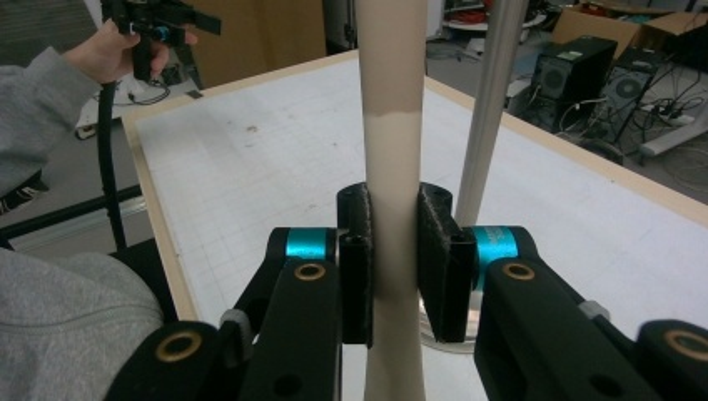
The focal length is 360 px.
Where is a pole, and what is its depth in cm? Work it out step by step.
Pixel: (491, 101)
Endpoints: (475, 108), (501, 114)
Size in pixels = √((501 − 475)² + (114 − 108)²) = 27 px
Actual size ≈ 1.6 cm
Depth = focal length × actual size / size in pixels = 360 × 1.6 / 27 = 21.3 cm
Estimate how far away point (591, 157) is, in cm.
50.8
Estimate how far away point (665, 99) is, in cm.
184.9
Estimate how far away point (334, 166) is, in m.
0.521
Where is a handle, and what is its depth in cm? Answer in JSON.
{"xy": [389, 101], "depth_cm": 8.1}
